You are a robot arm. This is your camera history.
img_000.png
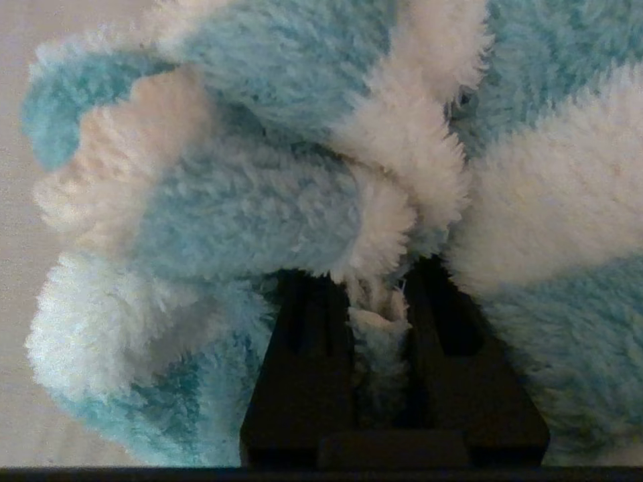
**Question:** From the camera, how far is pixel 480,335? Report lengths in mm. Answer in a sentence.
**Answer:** It's roughly 82 millimetres from the lens.

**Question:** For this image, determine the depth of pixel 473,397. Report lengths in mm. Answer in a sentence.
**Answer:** The camera is 69 millimetres from pixel 473,397.

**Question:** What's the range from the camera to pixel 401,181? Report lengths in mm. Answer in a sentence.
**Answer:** It's 90 millimetres away.

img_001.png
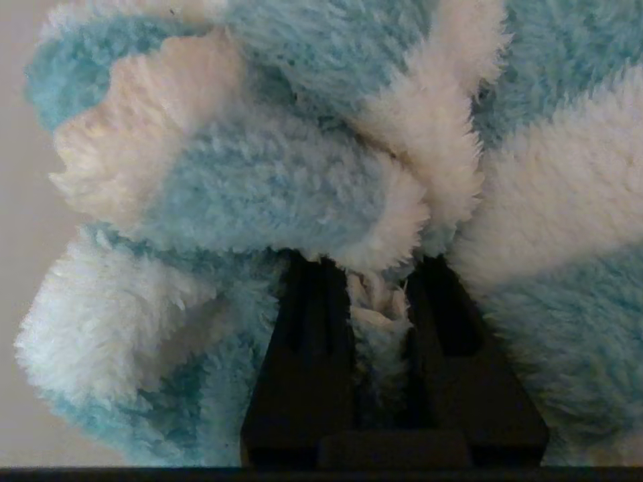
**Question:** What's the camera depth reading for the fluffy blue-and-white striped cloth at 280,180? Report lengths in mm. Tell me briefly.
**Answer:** Somewhere near 80 millimetres.

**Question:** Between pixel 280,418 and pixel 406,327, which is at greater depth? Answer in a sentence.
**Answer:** Pixel 406,327 is further.

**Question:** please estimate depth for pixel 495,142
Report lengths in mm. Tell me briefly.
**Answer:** Depth: 92 millimetres.

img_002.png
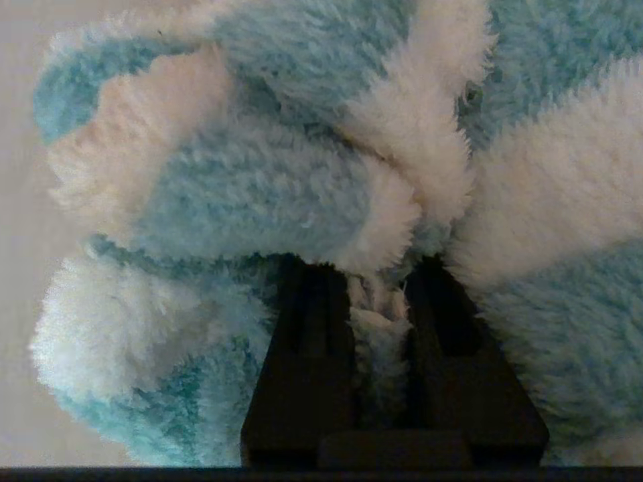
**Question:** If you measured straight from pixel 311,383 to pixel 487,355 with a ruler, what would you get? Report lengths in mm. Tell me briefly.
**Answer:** Best guess: 32 millimetres.

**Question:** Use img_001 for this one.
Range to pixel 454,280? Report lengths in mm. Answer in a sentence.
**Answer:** It's 93 millimetres away.

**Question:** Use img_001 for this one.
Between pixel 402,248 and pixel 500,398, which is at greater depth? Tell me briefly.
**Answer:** Looks like pixel 402,248.

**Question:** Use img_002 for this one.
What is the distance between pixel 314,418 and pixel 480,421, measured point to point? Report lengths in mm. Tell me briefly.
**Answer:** Close to 26 millimetres.

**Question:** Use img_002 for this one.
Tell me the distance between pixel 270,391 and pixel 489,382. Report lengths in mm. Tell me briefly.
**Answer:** roughly 37 millimetres

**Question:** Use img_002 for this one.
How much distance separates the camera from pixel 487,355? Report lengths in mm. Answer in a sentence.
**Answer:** It's about 77 millimetres away.

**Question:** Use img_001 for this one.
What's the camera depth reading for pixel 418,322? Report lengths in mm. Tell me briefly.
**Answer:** Estimated at 85 millimetres.

